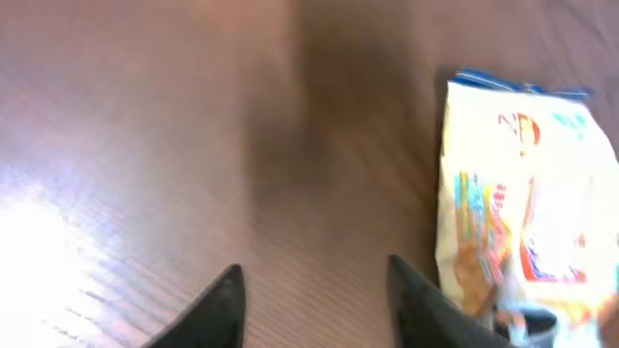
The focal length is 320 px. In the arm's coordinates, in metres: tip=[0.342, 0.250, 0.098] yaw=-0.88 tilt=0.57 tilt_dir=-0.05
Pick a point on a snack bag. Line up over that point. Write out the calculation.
Snack bag: at (527, 226)
Where the gripper would land: (237, 225)
Error right in the picture ≈ 0.176 m
Error up in the picture ≈ -0.003 m
Picture right, in the arm's axes = (cos(yaw), sin(yaw)) = (cos(-0.88), sin(-0.88)) = (0.637, -0.771)
Picture up, in the arm's axes = (-sin(yaw), cos(yaw)) = (0.771, 0.637)
Move = error right · picture right + error up · picture up = 0.176 · (0.637, -0.771) + (-0.003) · (0.771, 0.637) = (0.110, -0.138) m
Target = tip + move = (0.342, 0.250) + (0.110, -0.138) = (0.452, 0.112) m
Length of the move = √(0.110² + (-0.138)²) = 0.176 m
Lined up already (within 0.02 m)? 0.176 ≥ 0.02, so no
